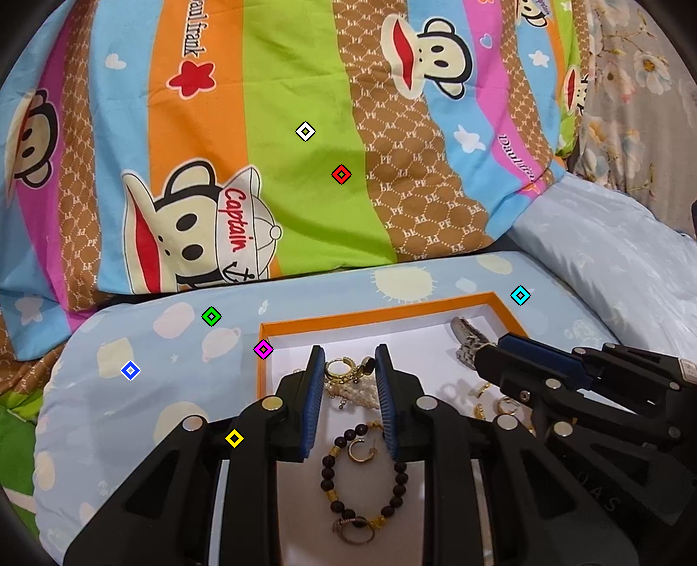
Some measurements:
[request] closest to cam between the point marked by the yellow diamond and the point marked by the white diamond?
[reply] point marked by the yellow diamond
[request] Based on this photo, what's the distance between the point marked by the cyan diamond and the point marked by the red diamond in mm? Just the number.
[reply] 264
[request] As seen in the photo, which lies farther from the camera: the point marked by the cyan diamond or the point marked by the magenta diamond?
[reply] point marked by the cyan diamond
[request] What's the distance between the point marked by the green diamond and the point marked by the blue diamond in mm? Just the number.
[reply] 100
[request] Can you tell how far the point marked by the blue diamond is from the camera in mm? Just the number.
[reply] 173
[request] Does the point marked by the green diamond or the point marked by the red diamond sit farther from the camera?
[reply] point marked by the red diamond
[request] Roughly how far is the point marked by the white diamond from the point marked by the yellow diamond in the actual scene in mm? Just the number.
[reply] 333
